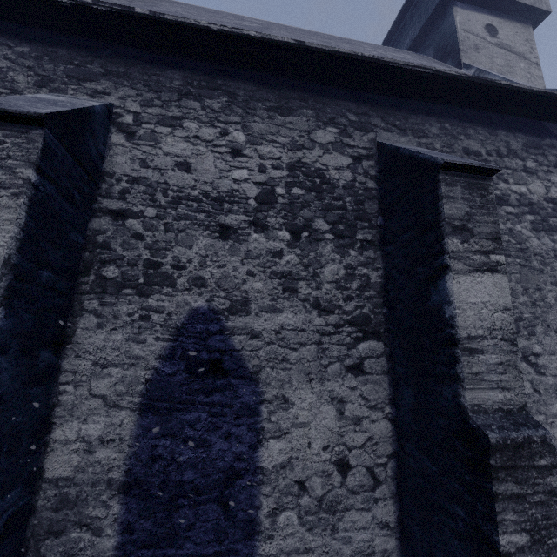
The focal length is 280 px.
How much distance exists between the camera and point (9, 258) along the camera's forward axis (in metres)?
2.09

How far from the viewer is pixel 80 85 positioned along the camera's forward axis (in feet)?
11.6

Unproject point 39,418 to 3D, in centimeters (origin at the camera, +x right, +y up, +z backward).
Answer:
(-222, -130, -259)

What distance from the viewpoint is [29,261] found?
230 cm

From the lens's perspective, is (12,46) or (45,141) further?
(12,46)

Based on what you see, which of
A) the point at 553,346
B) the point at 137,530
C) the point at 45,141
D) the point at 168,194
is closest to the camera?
the point at 45,141

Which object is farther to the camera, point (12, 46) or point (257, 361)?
point (12, 46)

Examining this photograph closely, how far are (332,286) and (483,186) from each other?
6.31 feet

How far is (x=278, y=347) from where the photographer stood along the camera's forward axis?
3.25 metres

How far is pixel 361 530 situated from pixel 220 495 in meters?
1.57

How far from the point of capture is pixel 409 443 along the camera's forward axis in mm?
3059

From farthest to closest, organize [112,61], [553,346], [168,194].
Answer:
1. [553,346]
2. [112,61]
3. [168,194]

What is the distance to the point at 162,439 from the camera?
112 inches

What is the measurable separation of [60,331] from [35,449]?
107cm

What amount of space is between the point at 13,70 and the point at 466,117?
21.3 feet

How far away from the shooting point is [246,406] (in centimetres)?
305

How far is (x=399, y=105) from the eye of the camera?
4426 mm

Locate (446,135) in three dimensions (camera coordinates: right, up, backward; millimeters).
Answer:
(2686, 2295, -4465)

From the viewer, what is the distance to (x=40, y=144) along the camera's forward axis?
7.62ft

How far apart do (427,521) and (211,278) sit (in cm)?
332

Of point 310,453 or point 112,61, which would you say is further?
point 112,61

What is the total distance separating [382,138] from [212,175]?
2.62m

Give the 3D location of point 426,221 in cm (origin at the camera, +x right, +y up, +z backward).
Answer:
(160, 62, -301)
